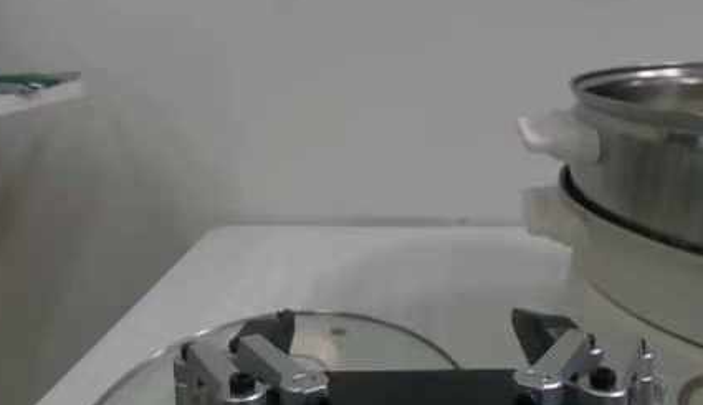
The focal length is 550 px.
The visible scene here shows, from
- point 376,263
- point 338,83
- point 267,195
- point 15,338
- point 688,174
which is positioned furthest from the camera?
point 15,338

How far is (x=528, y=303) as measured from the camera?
0.52 meters

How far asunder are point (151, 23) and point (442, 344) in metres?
0.53

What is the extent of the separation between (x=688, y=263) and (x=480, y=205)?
429mm

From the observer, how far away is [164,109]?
0.72 metres

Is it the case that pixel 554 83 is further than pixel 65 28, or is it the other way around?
pixel 65 28

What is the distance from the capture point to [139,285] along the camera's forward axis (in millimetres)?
819

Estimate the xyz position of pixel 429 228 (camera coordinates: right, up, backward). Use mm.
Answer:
(101, -34, -701)

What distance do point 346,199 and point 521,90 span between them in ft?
0.86

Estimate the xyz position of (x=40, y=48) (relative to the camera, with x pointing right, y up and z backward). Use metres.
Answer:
(-0.404, 0.200, -0.717)

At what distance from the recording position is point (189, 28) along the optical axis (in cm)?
68.1

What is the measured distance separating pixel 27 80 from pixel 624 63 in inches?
25.57

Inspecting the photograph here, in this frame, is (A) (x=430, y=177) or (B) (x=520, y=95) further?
(A) (x=430, y=177)

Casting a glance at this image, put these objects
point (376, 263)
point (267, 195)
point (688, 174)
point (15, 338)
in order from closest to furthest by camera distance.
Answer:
point (688, 174), point (376, 263), point (267, 195), point (15, 338)

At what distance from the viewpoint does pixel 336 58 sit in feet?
2.19

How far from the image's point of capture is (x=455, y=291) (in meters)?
0.55

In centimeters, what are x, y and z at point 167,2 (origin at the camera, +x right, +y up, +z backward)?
(-22.6, 24.7, -67.4)

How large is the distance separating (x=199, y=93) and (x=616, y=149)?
21.32 inches

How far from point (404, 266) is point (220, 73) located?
33.7cm

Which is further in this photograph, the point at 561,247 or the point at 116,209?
the point at 116,209

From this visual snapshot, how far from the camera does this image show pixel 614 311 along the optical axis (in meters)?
0.34

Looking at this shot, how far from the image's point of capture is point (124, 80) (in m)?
0.71

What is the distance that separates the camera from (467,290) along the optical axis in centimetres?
55.4
